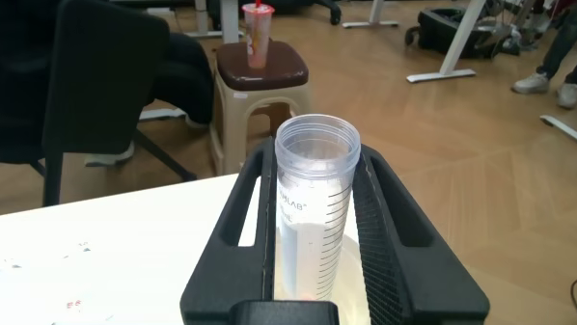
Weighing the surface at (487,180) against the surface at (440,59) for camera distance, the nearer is the surface at (487,180).
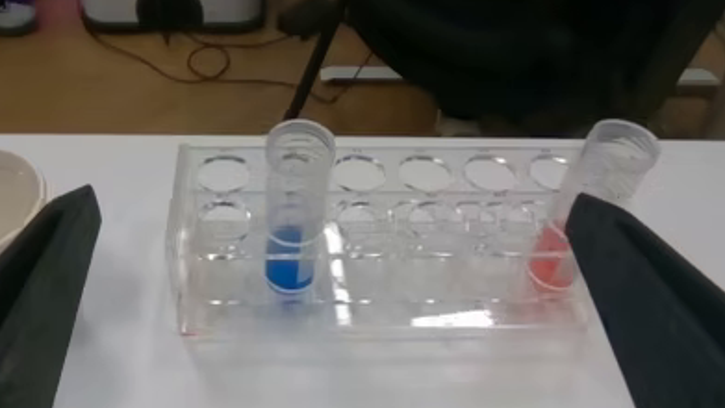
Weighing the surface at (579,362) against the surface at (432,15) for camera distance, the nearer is the surface at (579,362).
